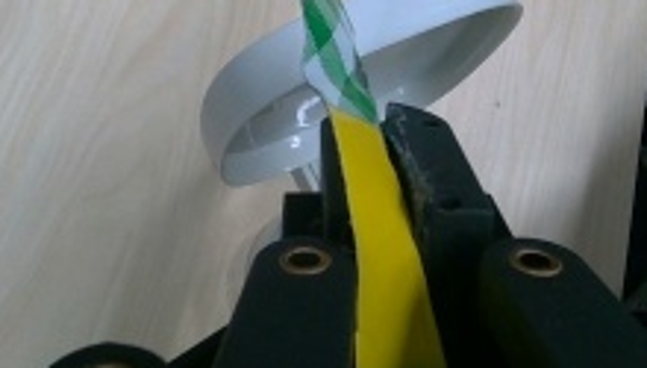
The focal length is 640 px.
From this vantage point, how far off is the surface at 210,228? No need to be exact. 11 in
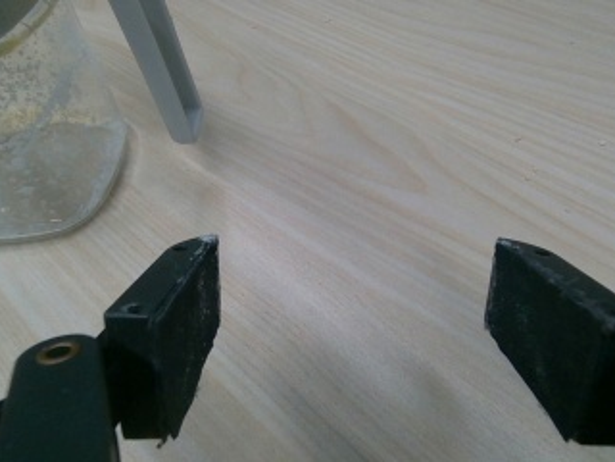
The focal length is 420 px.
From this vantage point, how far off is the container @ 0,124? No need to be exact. 5 in
